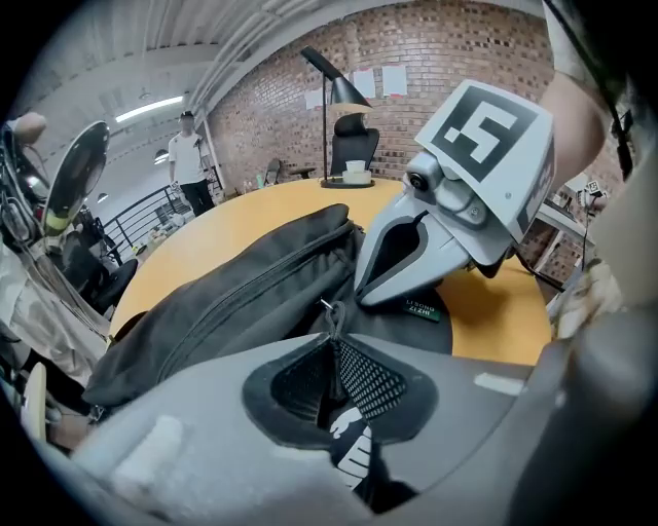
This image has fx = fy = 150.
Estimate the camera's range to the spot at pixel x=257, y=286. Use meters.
approximately 0.116 m
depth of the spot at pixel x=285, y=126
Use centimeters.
approximately 171.6 cm
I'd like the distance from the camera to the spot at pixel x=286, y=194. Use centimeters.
approximately 55.1 cm
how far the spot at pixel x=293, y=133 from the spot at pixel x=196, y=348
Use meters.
approximately 2.434 m
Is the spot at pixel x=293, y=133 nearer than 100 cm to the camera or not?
no
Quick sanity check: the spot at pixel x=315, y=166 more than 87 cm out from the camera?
yes
